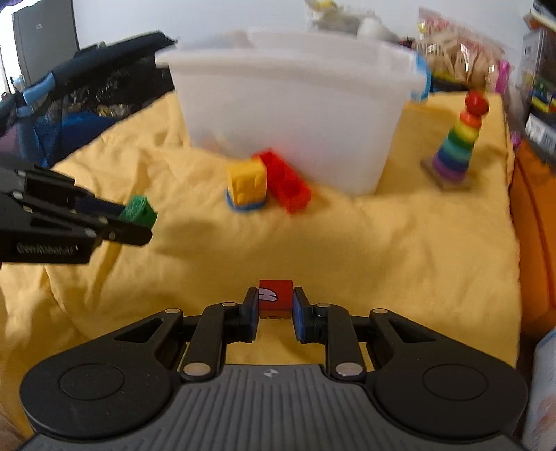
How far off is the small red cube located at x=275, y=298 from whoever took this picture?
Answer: It's roughly 12.9 cm from the lens.
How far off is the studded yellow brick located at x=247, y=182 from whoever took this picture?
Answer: It's roughly 20.3 cm from the lens.
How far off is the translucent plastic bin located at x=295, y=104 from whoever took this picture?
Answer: It's roughly 19.3 cm from the lens.
